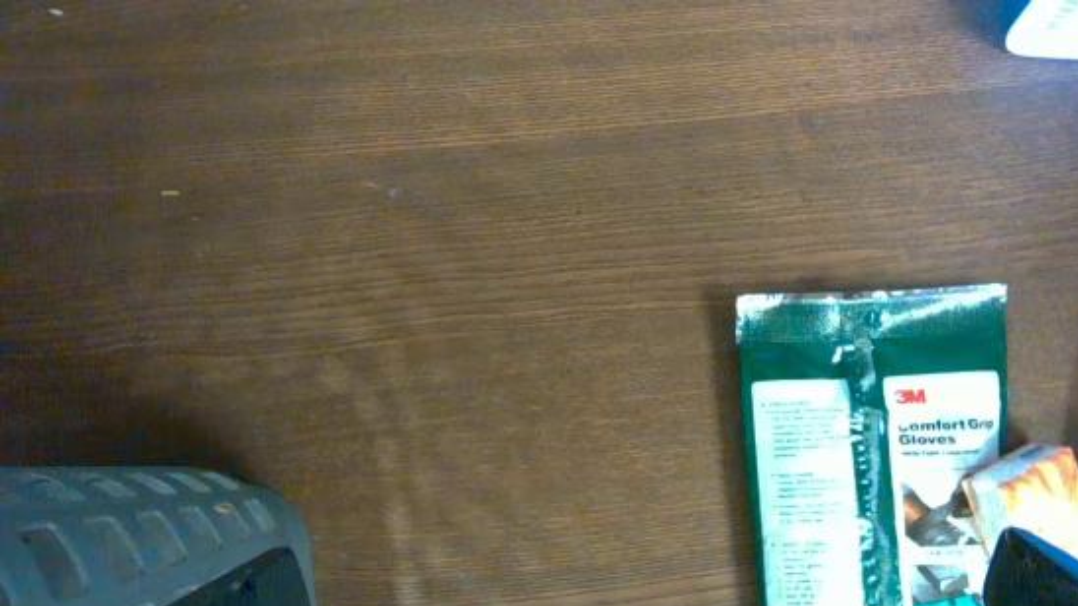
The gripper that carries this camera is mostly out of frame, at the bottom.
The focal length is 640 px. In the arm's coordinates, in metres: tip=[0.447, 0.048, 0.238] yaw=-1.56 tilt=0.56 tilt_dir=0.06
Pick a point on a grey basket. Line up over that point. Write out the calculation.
Grey basket: at (120, 534)
Going straight down, the gripper lands at: (646, 468)
Gap right in the image ≈ -0.189 m
Gap up in the image ≈ -0.018 m
Image right, in the arm's axes = (cos(yaw), sin(yaw)) = (cos(-1.56), sin(-1.56)) = (0.011, -1.000)
Image up, in the arm's axes = (-sin(yaw), cos(yaw)) = (1.000, 0.011)
Move = gap right · image right + gap up · image up = -0.189 · (0.011, -1.000) + (-0.018) · (1.000, 0.011) = (-0.020, 0.189) m
Target = tip + move = (0.447, 0.048) + (-0.020, 0.189) = (0.427, 0.237) m
Length of the move = √((-0.020)² + 0.189²) = 0.190 m
Lined up before moving (within 0.02 m)? 0.190 ≥ 0.02, so no
